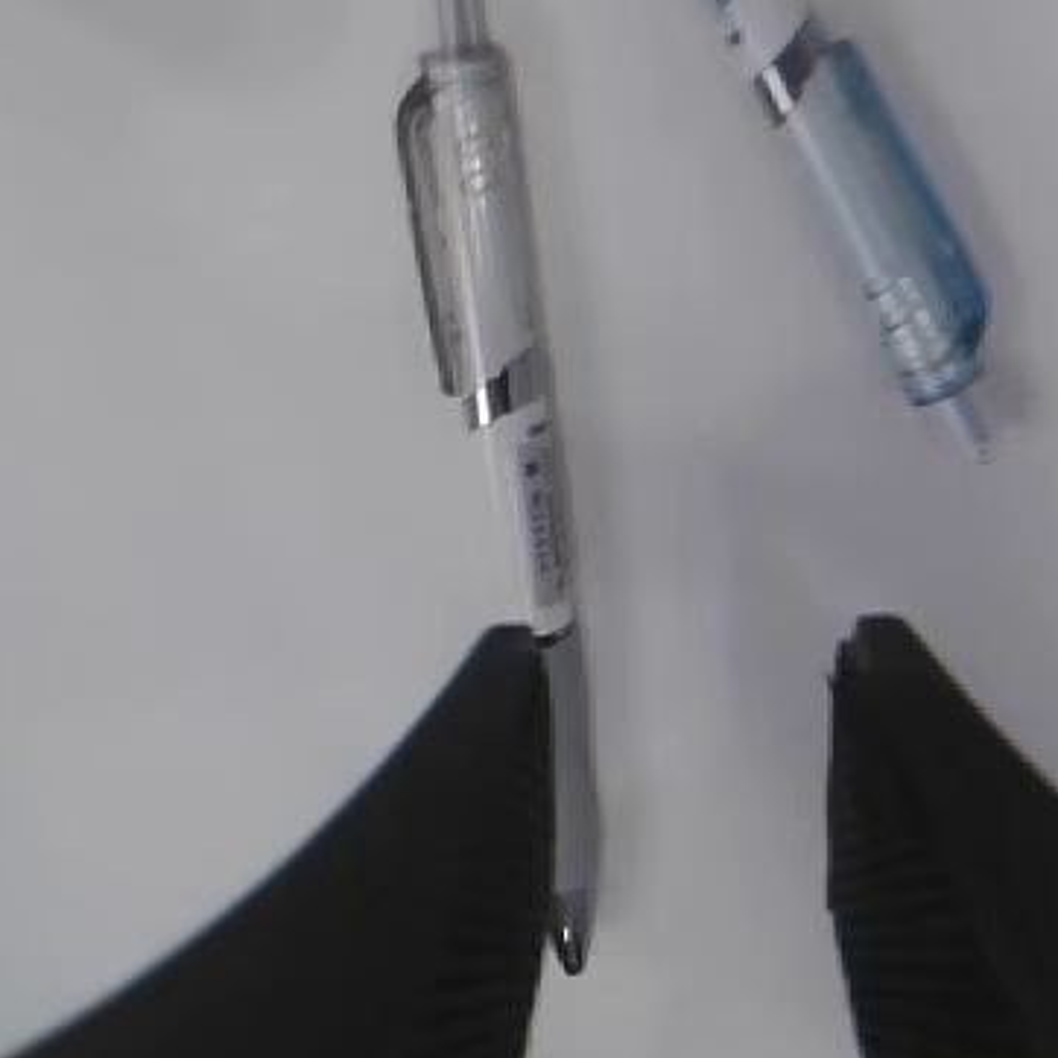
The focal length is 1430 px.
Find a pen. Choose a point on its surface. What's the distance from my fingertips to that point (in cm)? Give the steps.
Where the fingertips would meet: pixel (685, 663), depth: about 12.1 cm
Pen: pixel (846, 141), depth: about 19.1 cm
Ahead = object depth - fingertip depth = 19.1 - 12.1 = 7.0 cm
Right of the fingertips: about 2.1 cm
Down from the fingertips: about -5.5 cm
Straight-line distance = sqrt(ahead^2 + right^2 + down^2) = sqrt(7.0^2 + 2.1^2 + (-5.5)^2) = 9.1 cm
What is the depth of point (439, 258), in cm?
20.8
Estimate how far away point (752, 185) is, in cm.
20.1
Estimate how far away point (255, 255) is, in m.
0.212
